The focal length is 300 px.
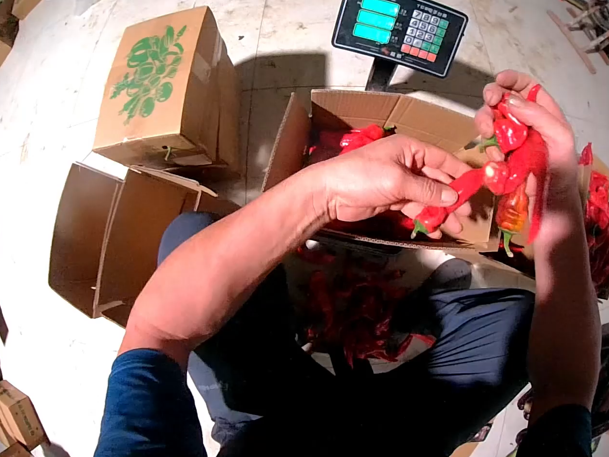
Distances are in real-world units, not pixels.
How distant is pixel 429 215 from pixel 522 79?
0.164 m

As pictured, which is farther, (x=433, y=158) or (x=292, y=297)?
(x=292, y=297)

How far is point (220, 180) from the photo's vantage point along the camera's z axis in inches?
26.42

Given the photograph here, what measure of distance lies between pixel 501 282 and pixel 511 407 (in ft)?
1.670

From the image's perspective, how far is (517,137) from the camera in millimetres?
201

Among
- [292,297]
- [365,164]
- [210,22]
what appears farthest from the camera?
[292,297]

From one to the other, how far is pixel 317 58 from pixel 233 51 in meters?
0.271

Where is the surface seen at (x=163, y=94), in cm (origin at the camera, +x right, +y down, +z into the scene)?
(-25.5, -22.5, 43.5)

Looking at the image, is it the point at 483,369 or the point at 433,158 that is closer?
the point at 433,158

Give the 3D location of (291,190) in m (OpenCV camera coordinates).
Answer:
(-0.011, -0.034, 0.264)

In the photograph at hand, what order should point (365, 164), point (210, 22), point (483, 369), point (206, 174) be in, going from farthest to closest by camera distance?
point (206, 174) > point (210, 22) > point (483, 369) > point (365, 164)

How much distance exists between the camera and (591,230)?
44.3cm

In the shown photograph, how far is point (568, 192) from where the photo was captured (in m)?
0.188

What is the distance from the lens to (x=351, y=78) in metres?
0.775

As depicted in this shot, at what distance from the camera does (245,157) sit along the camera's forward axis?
0.783 m

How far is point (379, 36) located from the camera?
46.4cm

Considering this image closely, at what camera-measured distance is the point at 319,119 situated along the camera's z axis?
1.610 feet

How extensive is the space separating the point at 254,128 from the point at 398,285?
57.6 centimetres

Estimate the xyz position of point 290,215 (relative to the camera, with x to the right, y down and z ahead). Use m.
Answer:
(-0.013, -0.012, 0.269)

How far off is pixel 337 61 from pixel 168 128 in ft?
1.887

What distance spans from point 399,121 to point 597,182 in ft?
1.801

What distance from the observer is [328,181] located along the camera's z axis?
253mm

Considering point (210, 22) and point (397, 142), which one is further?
point (210, 22)
